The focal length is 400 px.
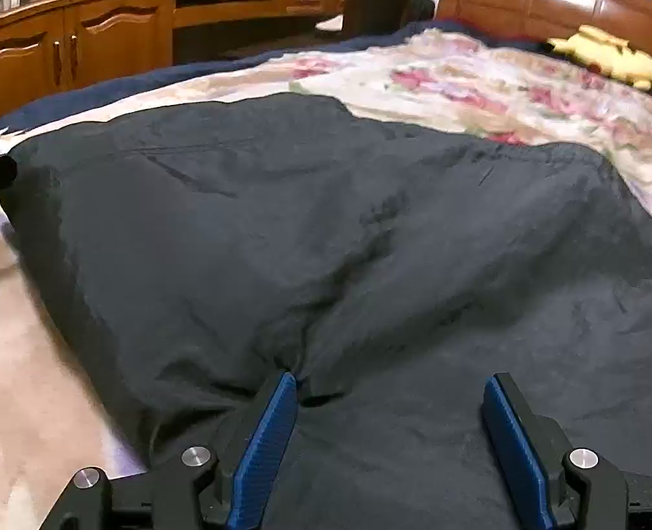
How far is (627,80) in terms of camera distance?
103.4 centimetres

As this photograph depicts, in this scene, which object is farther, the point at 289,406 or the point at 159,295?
the point at 159,295

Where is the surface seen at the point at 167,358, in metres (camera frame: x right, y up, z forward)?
(-0.051, -0.028, 0.117)

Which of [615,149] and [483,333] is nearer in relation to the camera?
[483,333]

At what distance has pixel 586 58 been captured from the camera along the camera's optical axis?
3.592 feet

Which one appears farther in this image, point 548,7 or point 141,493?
point 548,7

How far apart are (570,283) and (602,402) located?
6.3cm

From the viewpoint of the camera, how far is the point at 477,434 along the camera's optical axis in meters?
0.097

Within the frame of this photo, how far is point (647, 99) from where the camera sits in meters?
0.960

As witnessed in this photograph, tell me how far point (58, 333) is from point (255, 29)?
1613mm

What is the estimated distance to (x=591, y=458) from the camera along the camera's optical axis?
6.1cm

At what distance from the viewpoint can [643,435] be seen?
90 millimetres

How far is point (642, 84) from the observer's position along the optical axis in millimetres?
999

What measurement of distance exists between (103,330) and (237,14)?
1.498 metres

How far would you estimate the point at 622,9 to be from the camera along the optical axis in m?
1.056

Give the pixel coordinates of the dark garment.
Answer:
[426,252]

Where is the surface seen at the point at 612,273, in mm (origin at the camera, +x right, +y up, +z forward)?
(135, -3, 155)

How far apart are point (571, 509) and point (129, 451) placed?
0.400 ft
